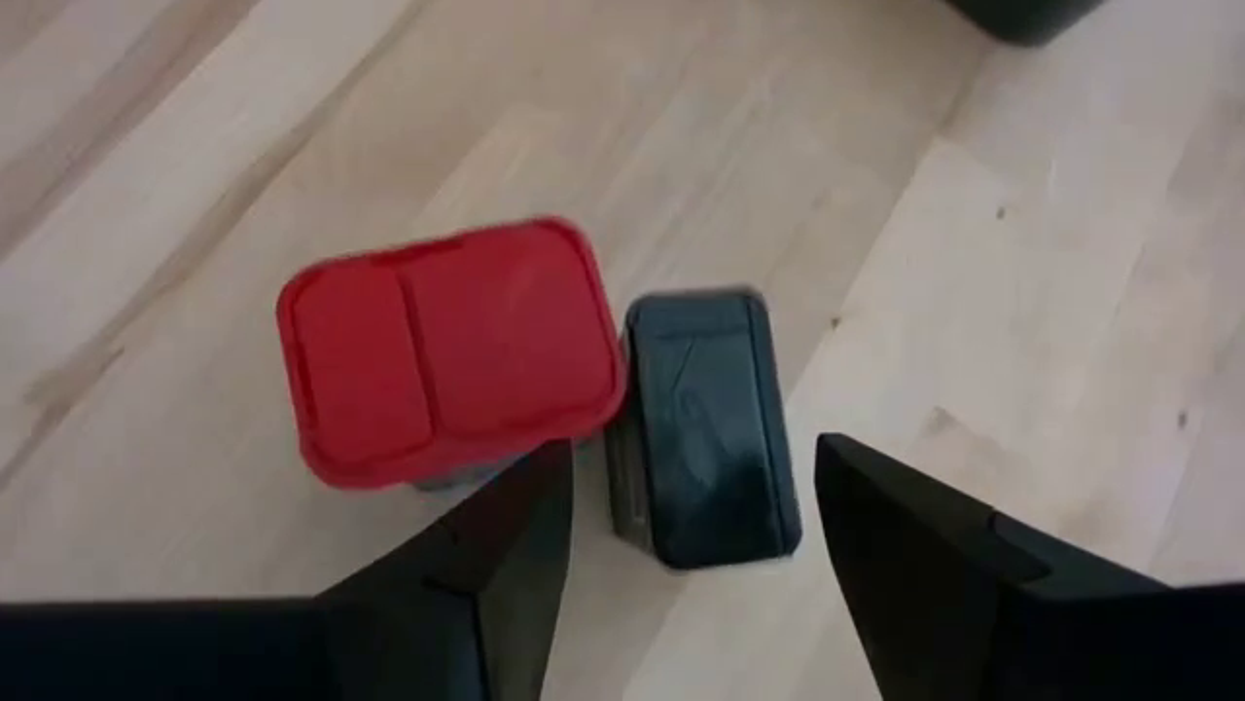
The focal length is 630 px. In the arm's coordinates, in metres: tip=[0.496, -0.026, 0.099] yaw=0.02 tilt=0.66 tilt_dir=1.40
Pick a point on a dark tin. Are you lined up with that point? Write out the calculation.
Dark tin: pixel (703, 423)
Spot straight below the gripper: (665, 471)
Gap right in the image: about 0.007 m
Gap up in the image: about 0.010 m
Image right, in the arm's axes = (cos(yaw), sin(yaw)) = (cos(0.02), sin(0.02)) = (1.000, 0.020)
Image up, in the arm's axes = (-sin(yaw), cos(yaw)) = (-0.020, 1.000)
Move = gap right * image right + gap up * image up = 0.007 * (1.000, 0.020) + 0.010 * (-0.020, 1.000) = (0.007, 0.010) m
Target = tip + move = (0.496, -0.026) + (0.007, 0.010) = (0.503, -0.016) m
Length of the move = sqrt(0.007^2 + 0.010^2) = 0.012 m
Lined up (within 0.02 m)? 0.012 < 0.02, so yes
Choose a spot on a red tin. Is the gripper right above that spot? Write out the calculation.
Red tin: pixel (452, 351)
Spot straight below the gripper: (665, 471)
Gap right in the image: about -0.044 m
Gap up in the image: about 0.023 m
Image right, in the arm's axes = (cos(yaw), sin(yaw)) = (cos(0.02), sin(0.02)) = (1.000, 0.020)
Image up, in the arm's axes = (-sin(yaw), cos(yaw)) = (-0.020, 1.000)
Move = gap right * image right + gap up * image up = -0.044 * (1.000, 0.020) + 0.023 * (-0.020, 1.000) = (-0.044, 0.022) m
Target = tip + move = (0.496, -0.026) + (-0.044, 0.022) = (0.452, -0.004) m
Length of the move = sqrt((-0.044)^2 + 0.022^2) = 0.049 m
Lined up (within 0.02 m)? 0.049 >= 0.02, so no
